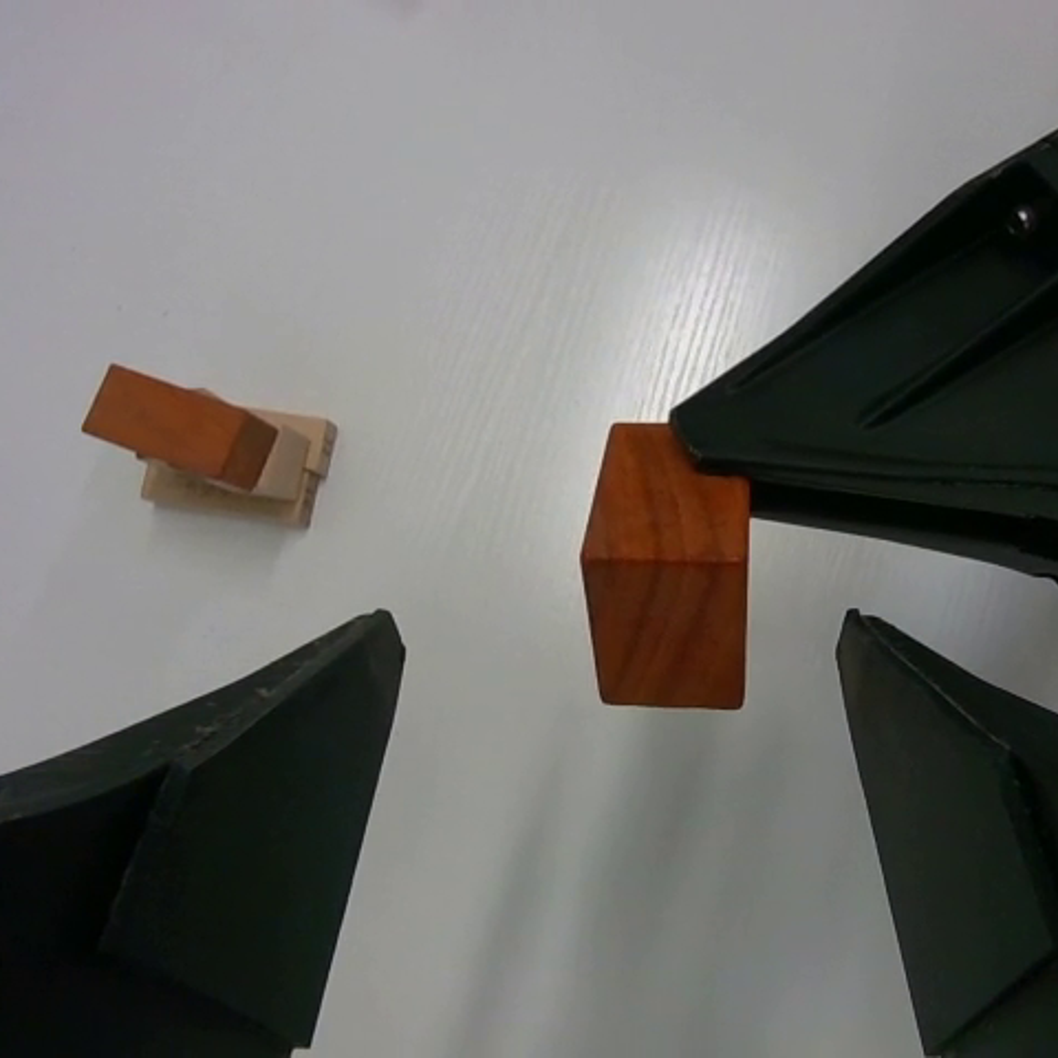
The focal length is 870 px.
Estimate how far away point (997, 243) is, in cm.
15.9
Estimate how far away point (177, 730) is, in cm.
9.4
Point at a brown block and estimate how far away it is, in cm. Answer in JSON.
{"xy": [668, 527], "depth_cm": 15.5}
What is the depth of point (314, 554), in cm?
39.9
